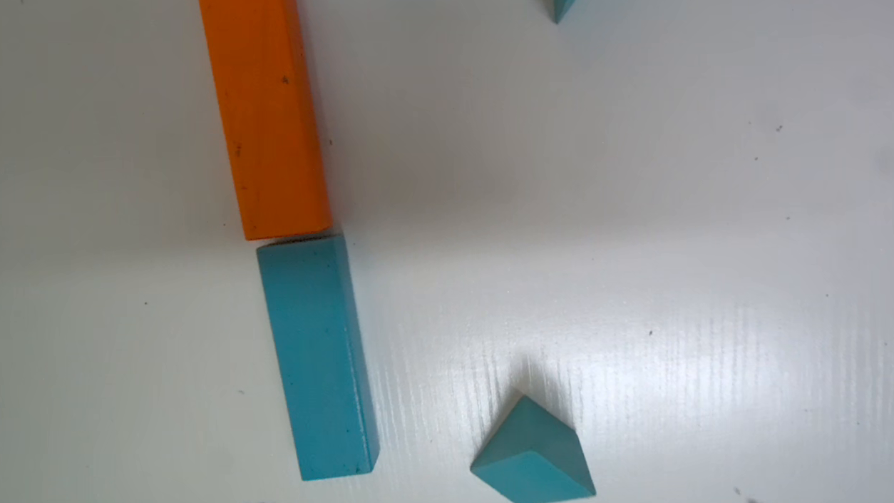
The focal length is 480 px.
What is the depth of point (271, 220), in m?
0.174
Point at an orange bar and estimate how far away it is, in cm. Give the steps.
Position in the image: (249, 13)
Opposite edges: (219, 103), (309, 88)
Size in the image = sqrt((309 - 219)**2 + (103 - 88)**2) = 91 px
Real size ~ 3.1 cm
Distance = focal length * real size / size in the image = 480 * 3.1 / 91 = 16.4 cm
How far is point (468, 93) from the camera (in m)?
0.180
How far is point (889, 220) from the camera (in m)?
0.190
